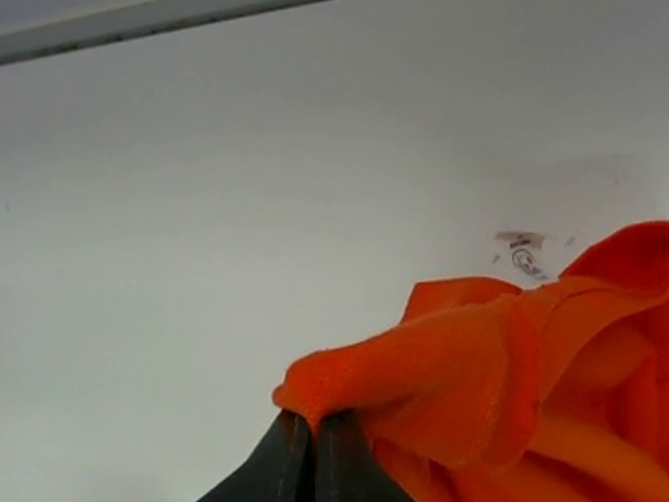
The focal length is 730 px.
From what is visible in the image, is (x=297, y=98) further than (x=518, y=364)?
Yes

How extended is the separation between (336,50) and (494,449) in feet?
1.376

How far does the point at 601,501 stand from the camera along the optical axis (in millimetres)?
273

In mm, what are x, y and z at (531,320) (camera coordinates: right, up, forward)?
(56, -20, 204)

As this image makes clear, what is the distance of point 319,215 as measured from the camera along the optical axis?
53.2 centimetres

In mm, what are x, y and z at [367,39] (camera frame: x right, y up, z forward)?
(24, 150, 537)

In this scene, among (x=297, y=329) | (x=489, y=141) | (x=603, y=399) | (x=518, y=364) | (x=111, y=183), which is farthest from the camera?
(x=111, y=183)

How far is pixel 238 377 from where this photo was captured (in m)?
0.543

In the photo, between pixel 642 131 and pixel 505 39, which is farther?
pixel 505 39

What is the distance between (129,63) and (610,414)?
49.2cm

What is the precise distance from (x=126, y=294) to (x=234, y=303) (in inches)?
4.37

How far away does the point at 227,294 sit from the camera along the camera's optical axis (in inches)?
22.02

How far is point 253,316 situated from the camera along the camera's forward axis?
21.48 inches

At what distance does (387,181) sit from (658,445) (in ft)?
0.807

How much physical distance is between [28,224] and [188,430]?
264mm

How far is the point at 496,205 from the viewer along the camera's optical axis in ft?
1.547

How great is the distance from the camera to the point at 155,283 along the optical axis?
1.952 ft

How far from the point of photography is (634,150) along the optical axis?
437 millimetres

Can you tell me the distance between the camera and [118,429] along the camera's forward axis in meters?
0.590

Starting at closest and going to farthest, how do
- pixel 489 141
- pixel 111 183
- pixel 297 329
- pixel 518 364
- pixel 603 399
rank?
pixel 518 364 < pixel 603 399 < pixel 489 141 < pixel 297 329 < pixel 111 183

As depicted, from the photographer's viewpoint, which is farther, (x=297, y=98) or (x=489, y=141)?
(x=297, y=98)

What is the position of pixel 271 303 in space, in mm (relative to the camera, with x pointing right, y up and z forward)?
(-46, -39, 539)

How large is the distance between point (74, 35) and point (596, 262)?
1.711ft
